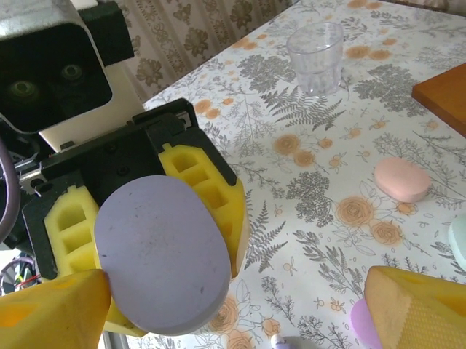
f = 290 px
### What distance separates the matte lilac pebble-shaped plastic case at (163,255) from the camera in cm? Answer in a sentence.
The camera's distance to the matte lilac pebble-shaped plastic case at (163,255) comes out to 9.6 cm.

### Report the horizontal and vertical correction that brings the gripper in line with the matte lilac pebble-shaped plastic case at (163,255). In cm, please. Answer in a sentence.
Before approaching the matte lilac pebble-shaped plastic case at (163,255), the arm must first move 2.5 cm to the left and 0.6 cm up.

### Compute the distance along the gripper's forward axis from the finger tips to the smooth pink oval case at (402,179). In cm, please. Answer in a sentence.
The gripper's remaining advance to be level with the smooth pink oval case at (402,179) is 21.2 cm.

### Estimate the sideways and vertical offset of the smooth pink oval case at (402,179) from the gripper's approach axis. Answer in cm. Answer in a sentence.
The gripper should go 18.7 cm to the right and 6.7 cm down.

